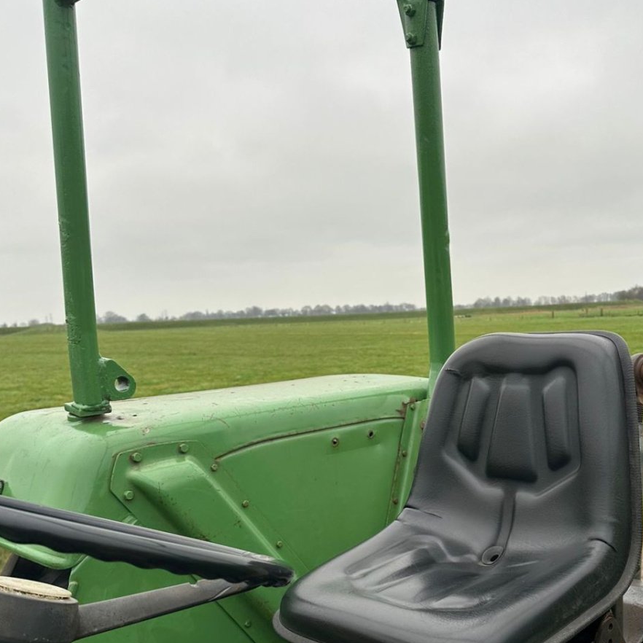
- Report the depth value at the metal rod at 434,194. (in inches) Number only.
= 87.9
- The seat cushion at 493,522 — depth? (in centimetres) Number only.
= 207.6
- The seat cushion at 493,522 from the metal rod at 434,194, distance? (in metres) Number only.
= 0.625
